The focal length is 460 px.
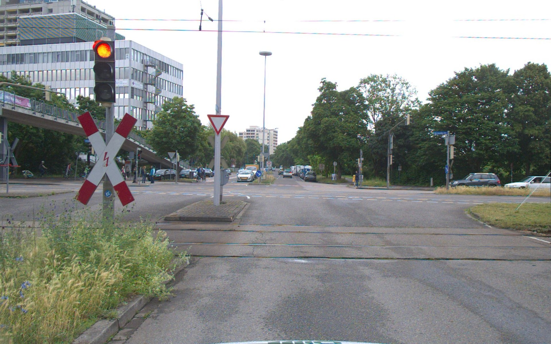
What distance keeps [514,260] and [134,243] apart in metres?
6.53

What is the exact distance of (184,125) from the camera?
5058 centimetres

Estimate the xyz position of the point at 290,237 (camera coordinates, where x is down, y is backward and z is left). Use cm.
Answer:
(149, -1054, -24)

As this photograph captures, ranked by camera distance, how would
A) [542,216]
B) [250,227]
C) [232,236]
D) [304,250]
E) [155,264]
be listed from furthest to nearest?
[542,216] → [250,227] → [232,236] → [304,250] → [155,264]

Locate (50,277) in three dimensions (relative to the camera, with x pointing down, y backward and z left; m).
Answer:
(1.06, -4.77, 2.37)

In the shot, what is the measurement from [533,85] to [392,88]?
63.4ft

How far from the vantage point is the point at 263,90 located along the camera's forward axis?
2080 inches

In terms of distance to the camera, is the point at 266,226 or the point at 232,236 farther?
the point at 266,226

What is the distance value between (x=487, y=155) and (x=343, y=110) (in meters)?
21.4

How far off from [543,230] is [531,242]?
3.54 m

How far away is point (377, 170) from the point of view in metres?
70.0

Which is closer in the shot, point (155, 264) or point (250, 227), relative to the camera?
point (155, 264)

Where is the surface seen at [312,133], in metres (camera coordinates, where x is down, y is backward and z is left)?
(-5.24, -71.51, -5.07)

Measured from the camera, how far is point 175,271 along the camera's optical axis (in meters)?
6.38

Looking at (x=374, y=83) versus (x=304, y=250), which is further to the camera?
(x=374, y=83)

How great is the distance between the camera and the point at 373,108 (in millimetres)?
67377

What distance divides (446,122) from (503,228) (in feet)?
135

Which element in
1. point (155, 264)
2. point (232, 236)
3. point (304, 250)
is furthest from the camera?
point (232, 236)

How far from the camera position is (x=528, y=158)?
54.4 m

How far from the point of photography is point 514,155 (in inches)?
2176

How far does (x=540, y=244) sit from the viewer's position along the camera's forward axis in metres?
10.3

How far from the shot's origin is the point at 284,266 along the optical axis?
291 inches

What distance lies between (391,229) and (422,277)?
19.4 ft
